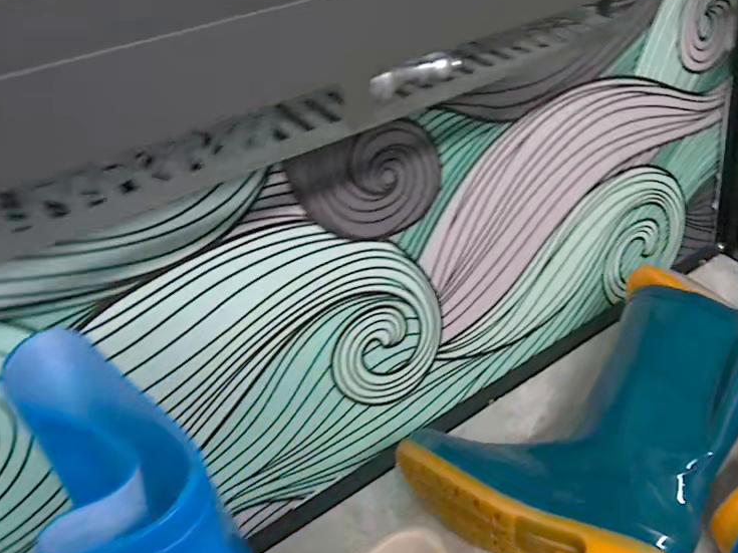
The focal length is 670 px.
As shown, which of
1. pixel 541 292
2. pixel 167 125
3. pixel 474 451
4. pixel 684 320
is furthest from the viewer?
pixel 541 292

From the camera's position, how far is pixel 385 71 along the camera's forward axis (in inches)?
14.65

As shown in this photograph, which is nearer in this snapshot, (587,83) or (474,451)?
(474,451)

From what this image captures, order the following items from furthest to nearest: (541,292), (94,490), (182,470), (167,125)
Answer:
(541,292) > (94,490) > (167,125) > (182,470)

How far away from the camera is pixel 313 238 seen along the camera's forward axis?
1.884 feet

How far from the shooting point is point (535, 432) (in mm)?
622

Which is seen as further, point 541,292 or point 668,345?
point 541,292

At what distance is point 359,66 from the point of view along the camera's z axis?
357 mm

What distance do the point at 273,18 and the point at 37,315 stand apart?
27.2 centimetres

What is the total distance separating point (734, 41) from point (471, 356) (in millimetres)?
439

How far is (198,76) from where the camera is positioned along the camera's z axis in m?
0.328

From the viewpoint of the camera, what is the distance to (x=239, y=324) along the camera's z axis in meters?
0.572

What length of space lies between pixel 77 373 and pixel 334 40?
0.182 metres

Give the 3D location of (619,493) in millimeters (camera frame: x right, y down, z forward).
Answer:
(179, 150, 461)

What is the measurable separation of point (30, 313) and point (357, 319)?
0.221 m

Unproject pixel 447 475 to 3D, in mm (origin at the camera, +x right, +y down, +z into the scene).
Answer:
(56, 138, 496)

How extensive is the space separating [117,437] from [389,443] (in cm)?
38.7

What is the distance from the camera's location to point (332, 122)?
14.20 inches

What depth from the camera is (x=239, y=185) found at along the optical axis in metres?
0.537

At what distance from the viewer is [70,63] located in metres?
0.308

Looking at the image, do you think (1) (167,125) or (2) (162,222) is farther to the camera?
(2) (162,222)

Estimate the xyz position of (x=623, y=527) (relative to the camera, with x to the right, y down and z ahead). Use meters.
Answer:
(0.176, 0.167, 0.441)

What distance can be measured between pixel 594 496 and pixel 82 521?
0.322 meters
